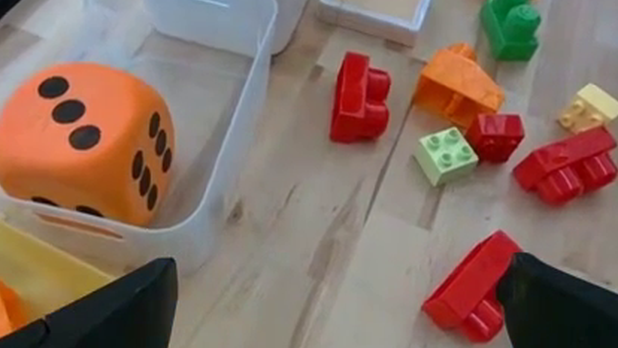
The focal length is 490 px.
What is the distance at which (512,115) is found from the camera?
35.2 cm

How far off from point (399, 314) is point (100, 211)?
189 mm

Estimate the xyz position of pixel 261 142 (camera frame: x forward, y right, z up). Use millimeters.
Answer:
(367, -36, 23)

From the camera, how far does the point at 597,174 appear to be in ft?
1.120

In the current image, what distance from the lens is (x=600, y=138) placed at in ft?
1.141

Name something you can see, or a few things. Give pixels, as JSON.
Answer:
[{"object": "clear tray", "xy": [203, 165]}]

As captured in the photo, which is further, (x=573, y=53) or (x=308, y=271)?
(x=573, y=53)

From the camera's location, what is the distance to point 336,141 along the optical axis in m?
0.370

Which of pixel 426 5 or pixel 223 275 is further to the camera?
pixel 426 5

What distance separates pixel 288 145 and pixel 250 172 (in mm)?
37

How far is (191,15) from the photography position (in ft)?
1.259

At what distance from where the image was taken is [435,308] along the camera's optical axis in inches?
11.36

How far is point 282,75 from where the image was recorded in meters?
0.404

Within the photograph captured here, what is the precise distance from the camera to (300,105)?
1.273ft

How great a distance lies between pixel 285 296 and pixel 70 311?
0.774 feet

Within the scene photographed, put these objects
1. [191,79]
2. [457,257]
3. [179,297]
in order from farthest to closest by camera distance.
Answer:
1. [191,79]
2. [457,257]
3. [179,297]

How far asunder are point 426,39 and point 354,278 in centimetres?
23.7

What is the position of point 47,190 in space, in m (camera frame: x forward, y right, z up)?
(0.254, -0.141, -0.009)
